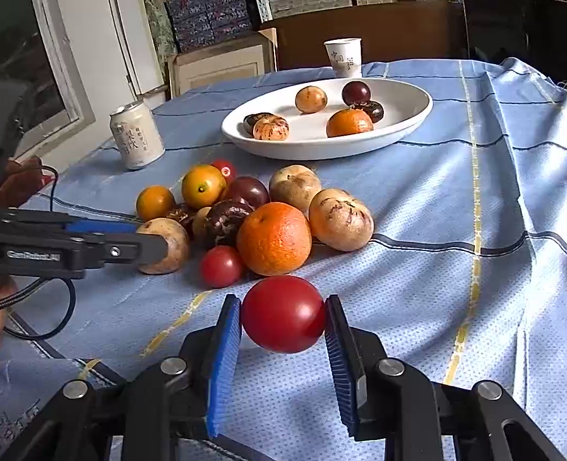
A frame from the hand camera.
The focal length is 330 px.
- est. distance pixel (474,31) to pixel (316,75) (millimetres): 808
- pixel (418,64) camera distance (millimetres): 593
- lens-to-pixel (474,31) distance (millimetres): 938
